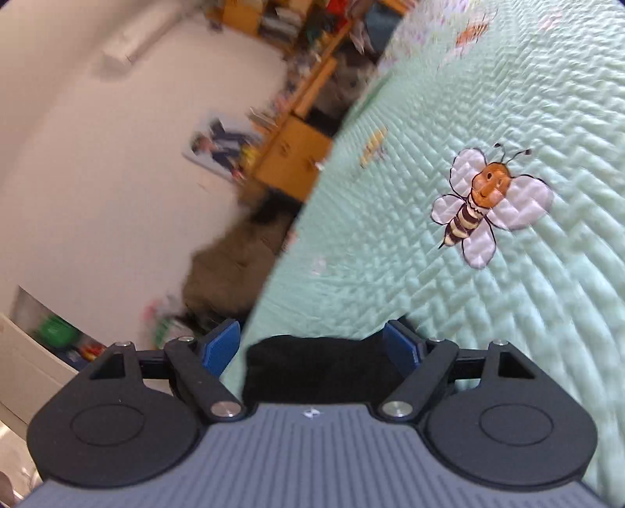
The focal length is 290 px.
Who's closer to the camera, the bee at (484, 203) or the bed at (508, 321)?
It's the bed.
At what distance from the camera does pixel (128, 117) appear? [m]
The depth is 1.671 m.
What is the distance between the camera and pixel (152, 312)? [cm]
Around 156.5 cm.
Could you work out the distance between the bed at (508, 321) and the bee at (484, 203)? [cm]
10.5 cm
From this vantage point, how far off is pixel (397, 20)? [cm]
Roughly 145.2 cm from the viewpoint.
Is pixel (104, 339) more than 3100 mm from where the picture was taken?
no
